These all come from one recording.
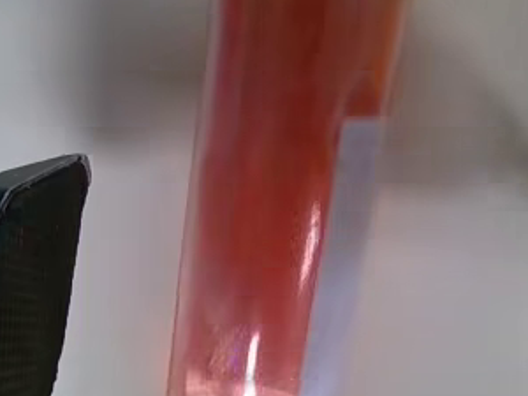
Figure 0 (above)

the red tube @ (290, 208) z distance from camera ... 3.8 inches
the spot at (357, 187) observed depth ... 3.9 inches
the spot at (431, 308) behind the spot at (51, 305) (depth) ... 1.2 inches
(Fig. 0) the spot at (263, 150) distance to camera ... 3.7 inches
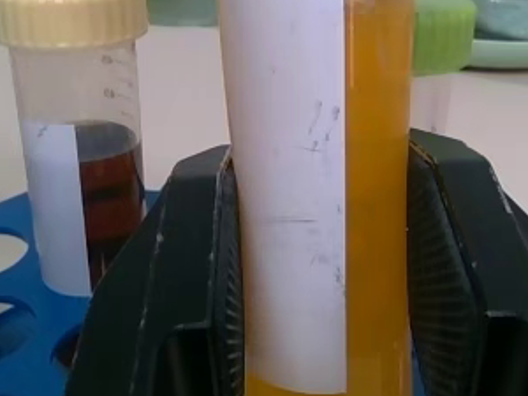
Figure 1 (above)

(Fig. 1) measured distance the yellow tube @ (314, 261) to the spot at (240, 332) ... 0.5 inches
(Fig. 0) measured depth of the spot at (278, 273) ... 4.0 inches
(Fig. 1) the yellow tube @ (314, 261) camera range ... 3.4 inches
